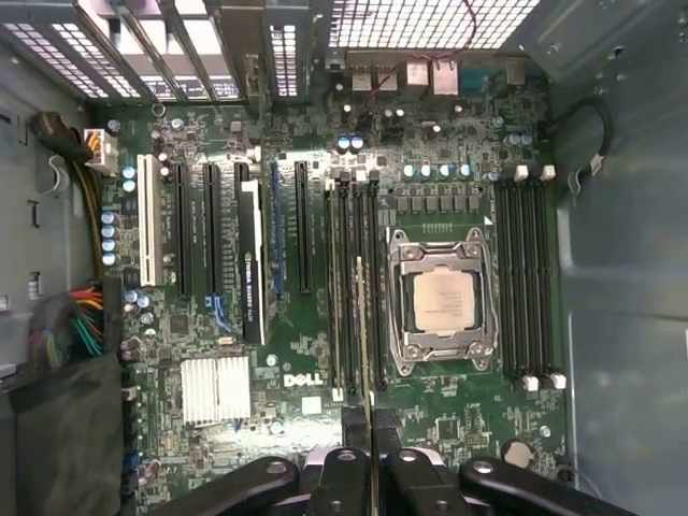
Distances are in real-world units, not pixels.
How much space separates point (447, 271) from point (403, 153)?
3.54 inches

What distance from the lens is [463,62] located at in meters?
0.287

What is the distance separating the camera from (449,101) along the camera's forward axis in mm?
291

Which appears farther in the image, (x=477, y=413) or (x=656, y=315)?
(x=477, y=413)

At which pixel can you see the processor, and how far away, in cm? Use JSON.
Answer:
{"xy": [442, 299], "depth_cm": 29.8}

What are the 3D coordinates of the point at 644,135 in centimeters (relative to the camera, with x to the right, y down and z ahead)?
(16.7, -7.1, 23.3)

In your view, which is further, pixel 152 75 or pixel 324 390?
pixel 324 390

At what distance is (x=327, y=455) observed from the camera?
0.382 ft

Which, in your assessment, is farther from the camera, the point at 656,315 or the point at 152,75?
the point at 152,75

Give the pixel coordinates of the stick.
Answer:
(362, 323)

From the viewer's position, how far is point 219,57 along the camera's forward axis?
0.762ft

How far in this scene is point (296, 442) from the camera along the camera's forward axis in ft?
0.963

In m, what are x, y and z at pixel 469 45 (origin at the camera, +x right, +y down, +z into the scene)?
(0.081, -0.140, 0.270)

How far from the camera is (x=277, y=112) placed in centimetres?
29.9

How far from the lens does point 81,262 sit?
10.51 inches

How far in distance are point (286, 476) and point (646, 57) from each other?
0.880 feet

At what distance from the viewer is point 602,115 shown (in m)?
0.259

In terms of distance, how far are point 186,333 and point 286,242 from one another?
0.092m

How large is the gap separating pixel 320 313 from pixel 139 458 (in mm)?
156
